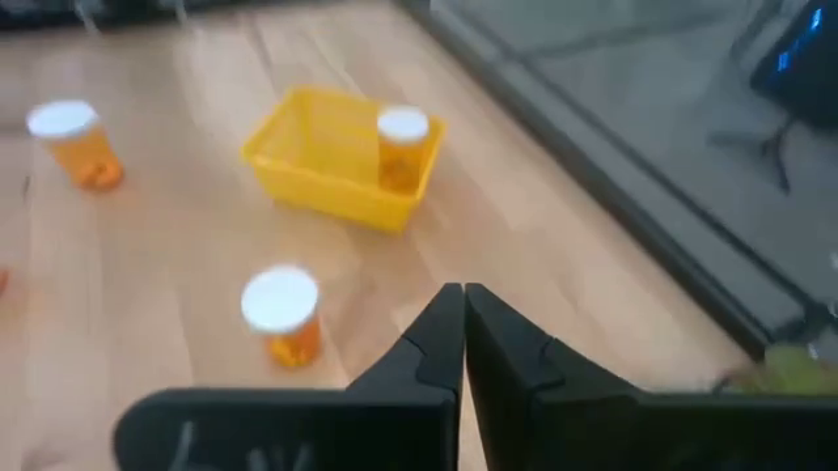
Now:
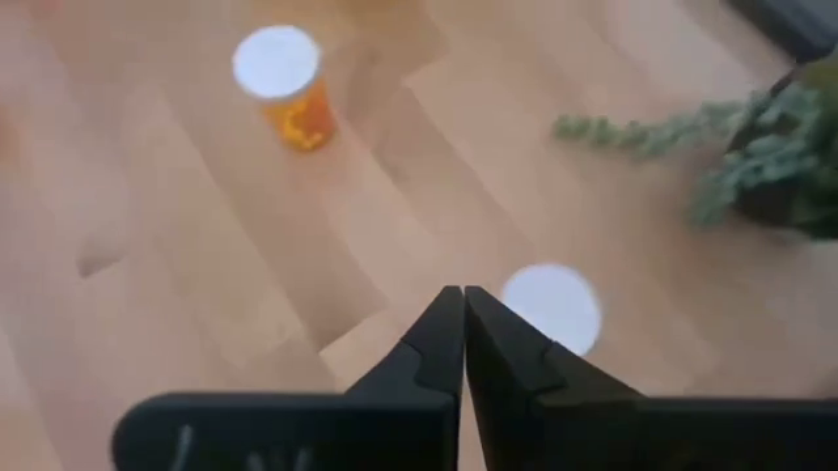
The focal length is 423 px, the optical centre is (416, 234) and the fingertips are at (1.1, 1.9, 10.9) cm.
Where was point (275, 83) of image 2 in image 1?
[275, 316]
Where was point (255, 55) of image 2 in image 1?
[261, 293]
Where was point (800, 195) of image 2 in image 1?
out of view
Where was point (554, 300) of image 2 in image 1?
out of view
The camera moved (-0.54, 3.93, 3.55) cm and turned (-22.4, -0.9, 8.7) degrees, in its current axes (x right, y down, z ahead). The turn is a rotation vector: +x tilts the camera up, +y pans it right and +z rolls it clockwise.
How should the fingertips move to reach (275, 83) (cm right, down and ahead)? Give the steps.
Same point in image 1: (275, 316)
Lens distortion: small
Without the rotation = (275, 316) rotated by (22.4, 0.9, -8.7) degrees = (285, 169)
Shift in y = 169 - 83 = 86 px
Pixels from centre = 169 - 234 = -65 px
Depth = (focal length * move down - pixels from centre * move ahead) / shift = (423 * 3.93 - (-65) * 3.55) / 86 = (1662.39 - (-230.75)) / 86 = 1893.14 / 86 = 22.0 cm
Right of the camera = (x - centre x) * depth / focal length = (275 - 416) * 22.0 / 423 = -7.3 cm
Down from the camera = (y - centre y) * depth / focal length = (83 - 234) * 22.0 / 423 = -7.9 cm
Offset = (right, down, depth) - fingertips = (-7.3, -7.9, 22.0) - (1.1, 1.9, 10.9) = (-8.4, -9.8, 11.1) cm
Between the fingers? no
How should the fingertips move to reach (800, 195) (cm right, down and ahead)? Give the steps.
Same point in image 1: out of view, so can't triangulate
Estimated depth: about 21.2 cm
Right of the camera: about 19.5 cm
Down from the camera: about -1.9 cm
Offset = (right, down, depth) - fingertips = (19.5, -1.9, 21.2) - (1.1, 1.9, 10.9) = (18.4, -3.8, 10.3) cm
Between the fingers? no
